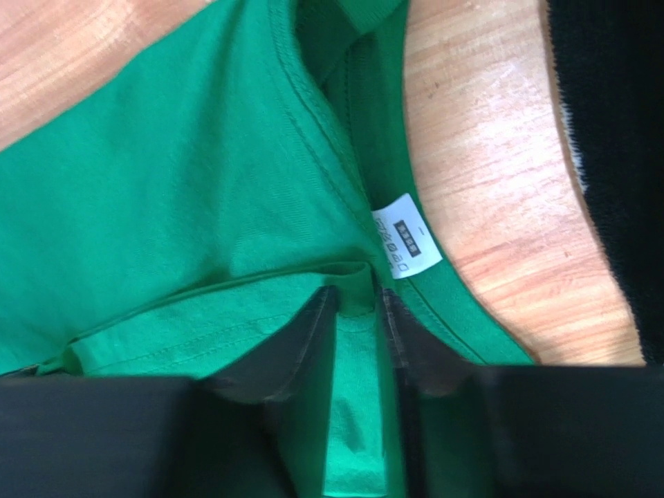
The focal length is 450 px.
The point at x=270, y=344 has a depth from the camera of 9.7 cm.
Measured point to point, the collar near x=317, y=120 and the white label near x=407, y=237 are 5.0 cm apart.
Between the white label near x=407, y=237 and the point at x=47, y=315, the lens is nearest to the white label near x=407, y=237.
